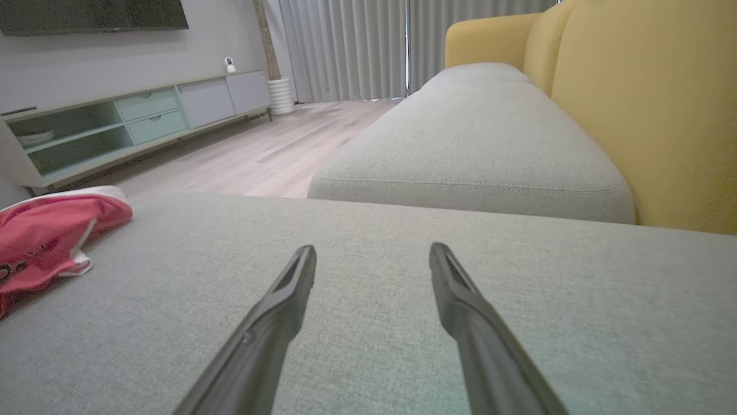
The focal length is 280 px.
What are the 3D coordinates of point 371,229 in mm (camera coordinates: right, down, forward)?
(3, -1, 275)

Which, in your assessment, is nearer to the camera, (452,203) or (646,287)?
(646,287)

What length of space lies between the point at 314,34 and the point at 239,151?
2.282 m

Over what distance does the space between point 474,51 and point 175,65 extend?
2422 mm

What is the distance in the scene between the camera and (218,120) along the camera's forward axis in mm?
2387

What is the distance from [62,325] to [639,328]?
390mm

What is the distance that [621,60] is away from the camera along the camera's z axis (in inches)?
21.06

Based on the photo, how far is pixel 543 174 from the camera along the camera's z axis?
0.425 meters

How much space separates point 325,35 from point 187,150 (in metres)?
2.234

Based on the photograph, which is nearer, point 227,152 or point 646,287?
point 646,287

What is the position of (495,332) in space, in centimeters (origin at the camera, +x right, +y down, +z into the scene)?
(3.1, 2.5, 6.9)

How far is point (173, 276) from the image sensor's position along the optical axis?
0.241 metres

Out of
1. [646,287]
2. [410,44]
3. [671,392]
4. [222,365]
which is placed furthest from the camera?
[410,44]

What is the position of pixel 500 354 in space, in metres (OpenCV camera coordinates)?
(0.030, 0.028, 0.064)

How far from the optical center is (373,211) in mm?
325

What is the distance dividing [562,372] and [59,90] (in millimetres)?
2641

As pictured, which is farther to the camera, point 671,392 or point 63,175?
point 63,175

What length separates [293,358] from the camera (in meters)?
0.158

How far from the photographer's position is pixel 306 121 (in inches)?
109.68

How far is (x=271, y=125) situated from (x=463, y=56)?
6.060ft

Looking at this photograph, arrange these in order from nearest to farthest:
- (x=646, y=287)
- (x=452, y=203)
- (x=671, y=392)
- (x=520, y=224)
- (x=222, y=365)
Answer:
(x=222, y=365), (x=671, y=392), (x=646, y=287), (x=520, y=224), (x=452, y=203)

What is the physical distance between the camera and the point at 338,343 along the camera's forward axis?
0.536 feet

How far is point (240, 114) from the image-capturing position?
260.6 centimetres
